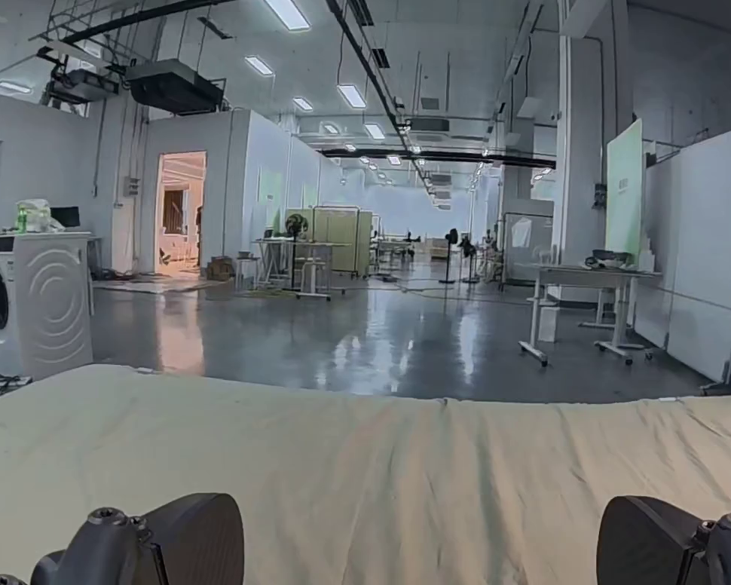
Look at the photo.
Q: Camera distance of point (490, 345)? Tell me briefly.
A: Measured from the camera, point (490, 345) is 3.6m away.
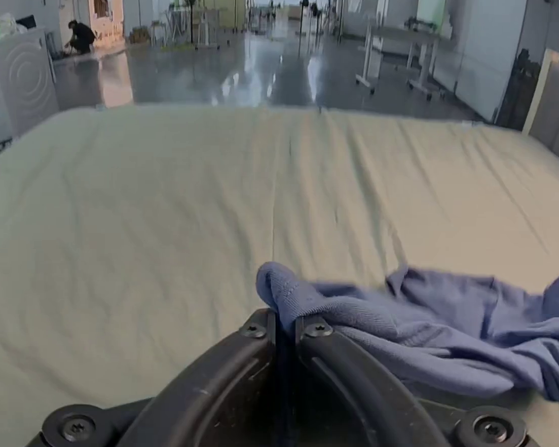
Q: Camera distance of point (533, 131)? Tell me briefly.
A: Measured from the camera, point (533, 131) is 0.9m away.
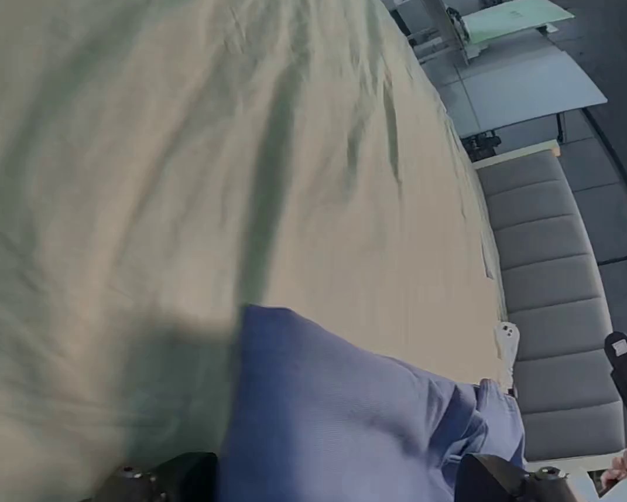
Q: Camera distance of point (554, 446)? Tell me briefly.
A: Measured from the camera, point (554, 446) is 0.7m away.
